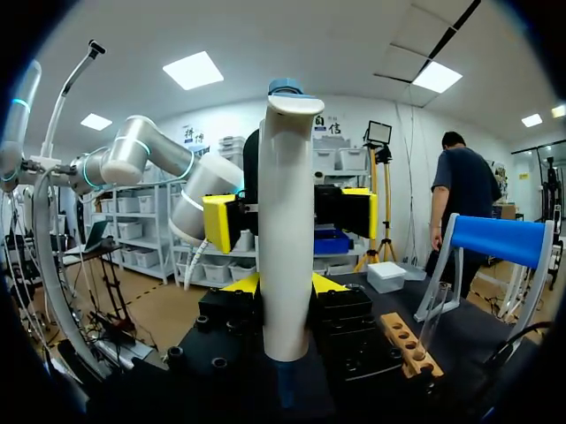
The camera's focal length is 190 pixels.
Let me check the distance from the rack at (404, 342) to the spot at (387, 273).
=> approx. 0.37 metres
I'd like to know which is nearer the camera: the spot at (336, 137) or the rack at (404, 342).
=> the rack at (404, 342)
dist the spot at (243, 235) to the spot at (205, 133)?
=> approx. 1.71 metres
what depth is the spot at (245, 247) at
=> approx. 1.93 metres
